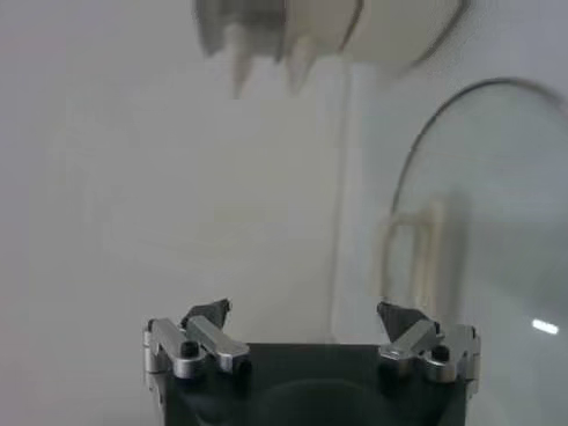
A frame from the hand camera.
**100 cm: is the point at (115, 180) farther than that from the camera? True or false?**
false

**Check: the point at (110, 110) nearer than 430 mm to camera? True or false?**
false

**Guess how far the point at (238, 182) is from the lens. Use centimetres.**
~67.7 cm

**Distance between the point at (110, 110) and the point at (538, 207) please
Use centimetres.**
~65.1 cm

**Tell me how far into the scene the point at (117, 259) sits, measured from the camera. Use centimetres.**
~66.9 cm

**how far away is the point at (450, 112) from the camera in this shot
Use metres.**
~0.323 m

